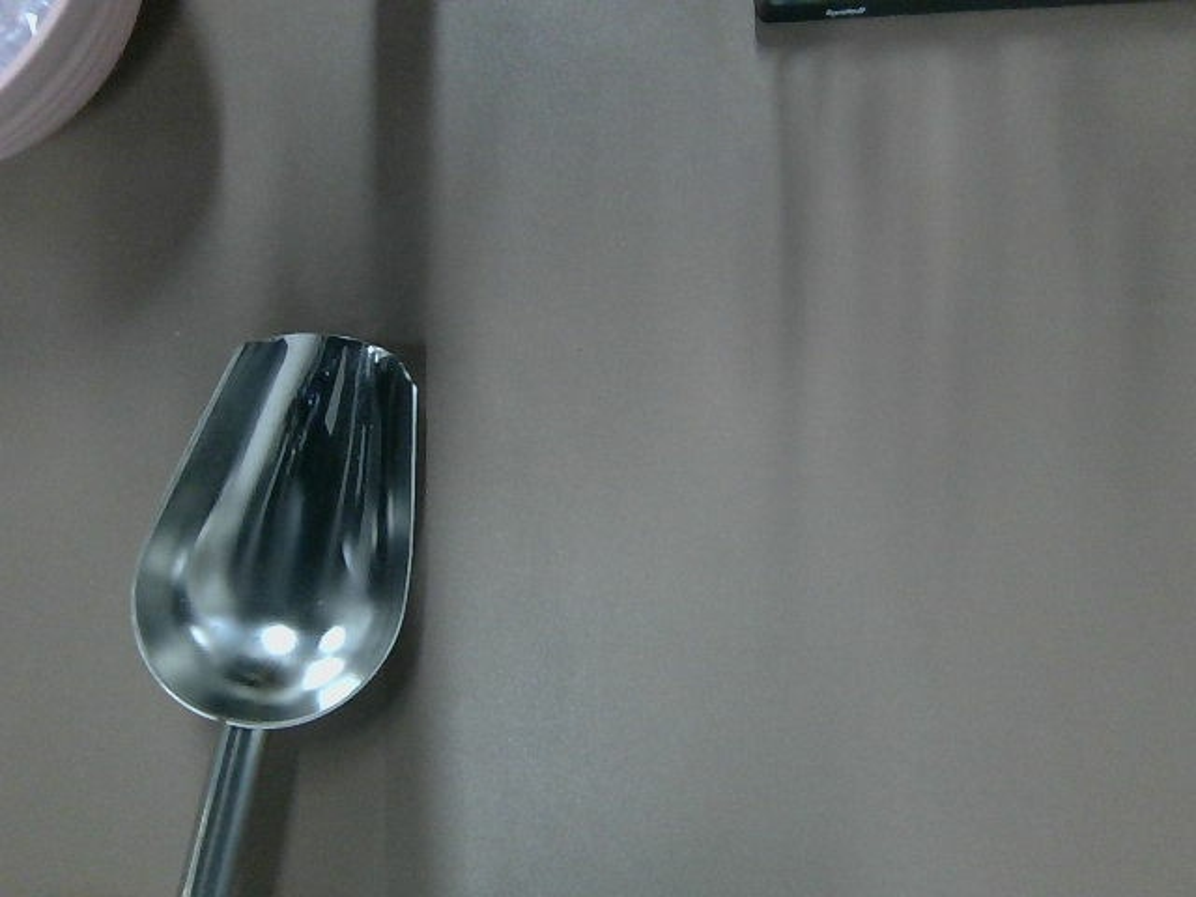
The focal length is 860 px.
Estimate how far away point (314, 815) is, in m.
0.360
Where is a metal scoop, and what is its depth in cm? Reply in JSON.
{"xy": [283, 533], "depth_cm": 32.7}
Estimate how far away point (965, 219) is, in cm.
35.7
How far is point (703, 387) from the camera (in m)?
0.357
